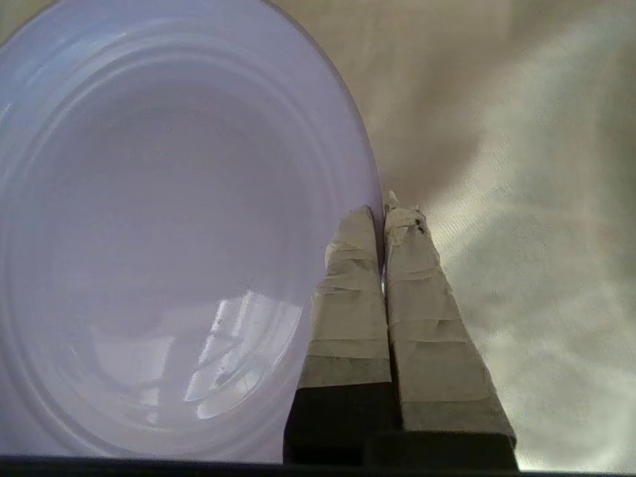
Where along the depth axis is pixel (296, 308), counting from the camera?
Maybe 16.6 cm.
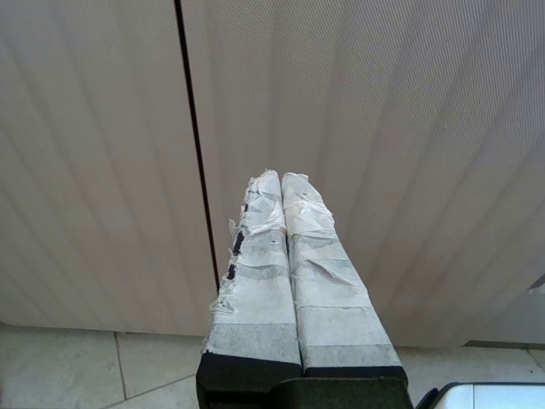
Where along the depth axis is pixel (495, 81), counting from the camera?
Maybe 29.0 cm.
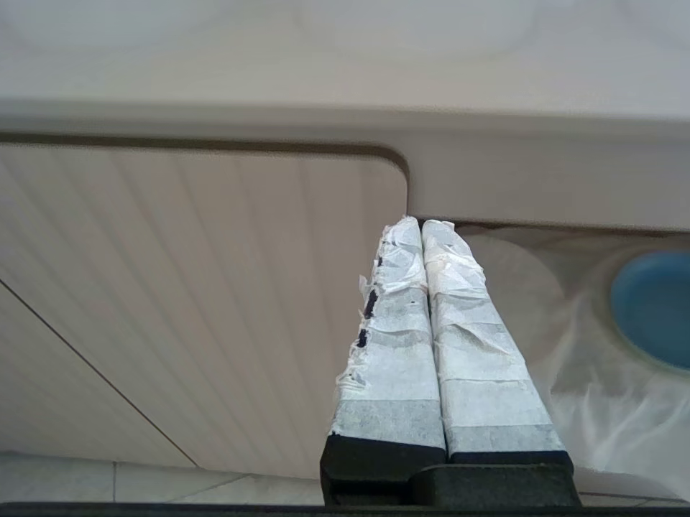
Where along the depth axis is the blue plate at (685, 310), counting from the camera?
Maybe 63.1 cm.
